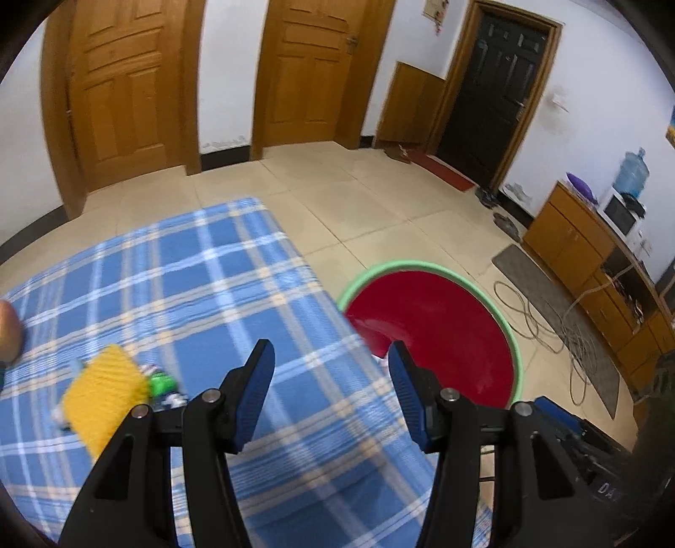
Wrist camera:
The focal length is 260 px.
The z-distance from the camera to the spot at [317, 76] is 153 centimeters.
The image puts the spot at [329, 81] at a depth of 162 centimeters.
Of the spot at [409, 378] and the spot at [371, 407], the camera is closer to the spot at [409, 378].
The image puts the spot at [267, 454] at a depth of 15 centimeters.
The estimated depth of the spot at [313, 269] from the camera is 104 centimeters.
